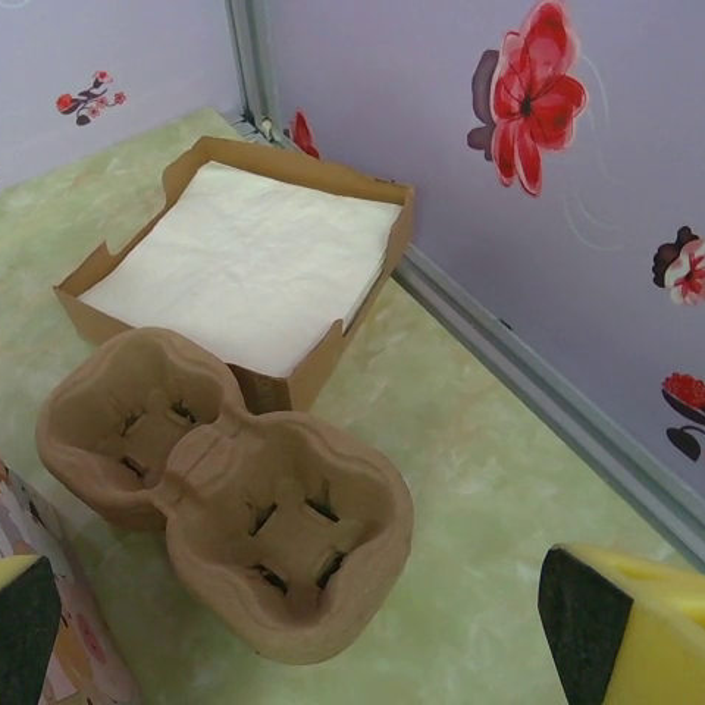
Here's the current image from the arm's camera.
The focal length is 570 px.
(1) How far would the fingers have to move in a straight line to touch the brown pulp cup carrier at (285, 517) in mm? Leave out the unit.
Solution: 228
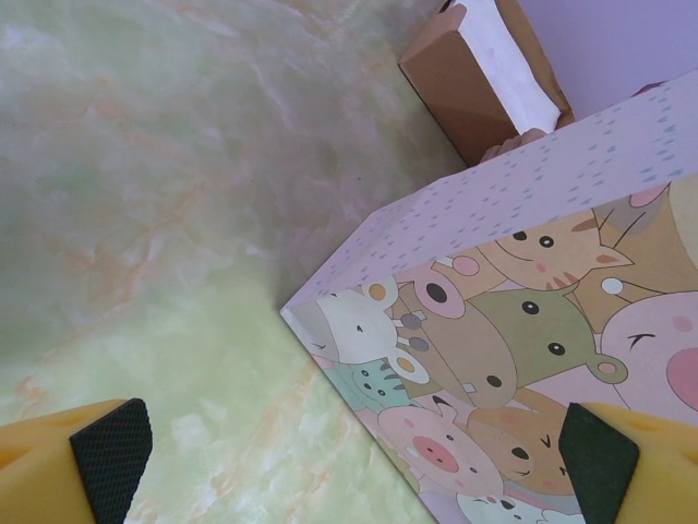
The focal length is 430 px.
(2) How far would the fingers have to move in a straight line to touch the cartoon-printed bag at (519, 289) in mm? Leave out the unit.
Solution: 74
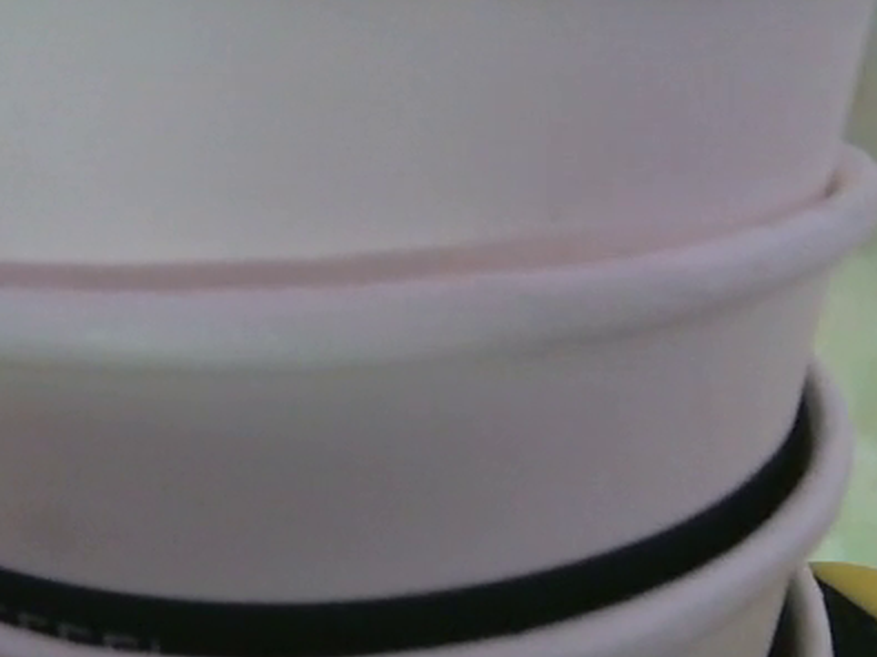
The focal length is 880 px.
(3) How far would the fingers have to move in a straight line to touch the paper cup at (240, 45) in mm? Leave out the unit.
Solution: 67
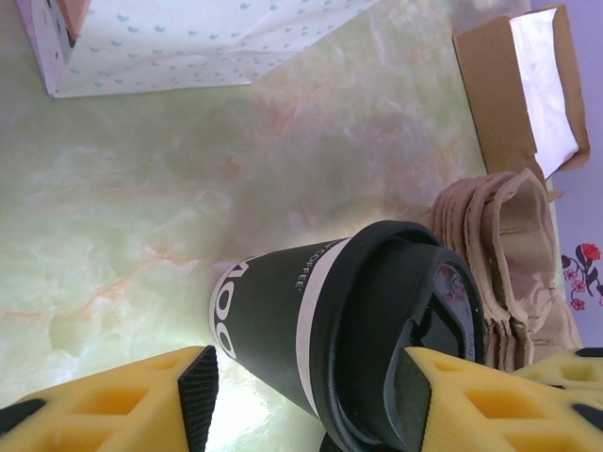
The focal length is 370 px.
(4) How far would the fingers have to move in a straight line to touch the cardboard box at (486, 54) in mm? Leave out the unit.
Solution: 405
